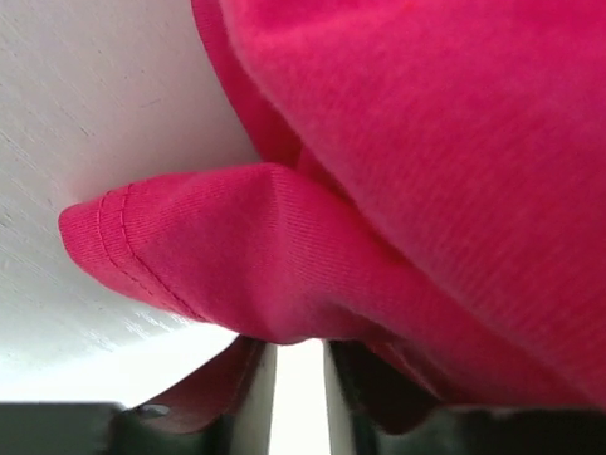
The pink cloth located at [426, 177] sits three inches from the camera.
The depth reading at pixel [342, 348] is four inches.
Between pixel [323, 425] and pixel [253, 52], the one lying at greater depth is pixel [323, 425].
